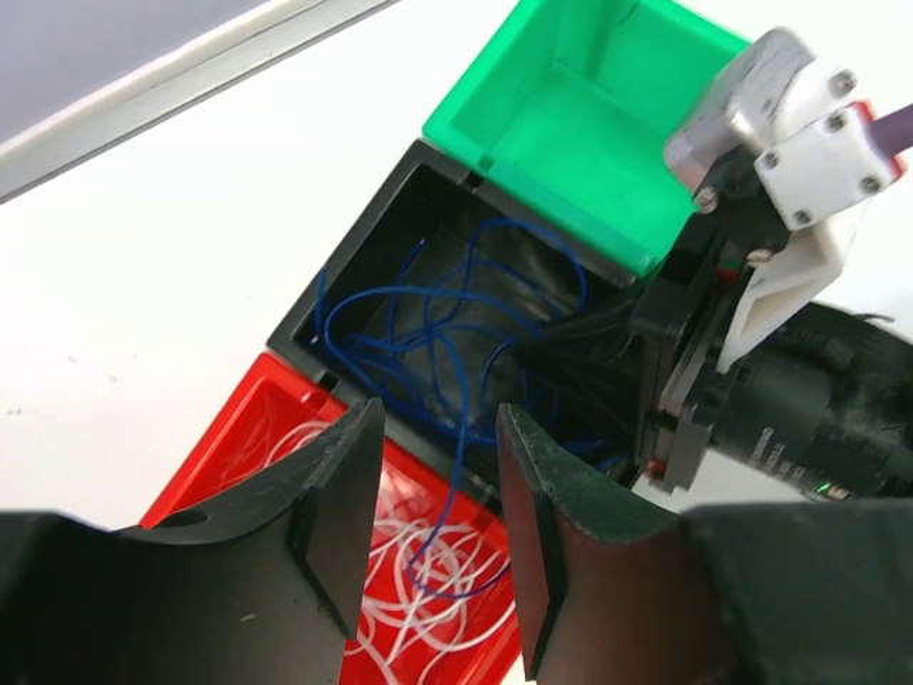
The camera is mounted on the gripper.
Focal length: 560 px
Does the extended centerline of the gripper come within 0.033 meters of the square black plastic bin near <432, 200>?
No
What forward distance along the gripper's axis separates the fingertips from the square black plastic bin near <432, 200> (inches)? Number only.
6.2
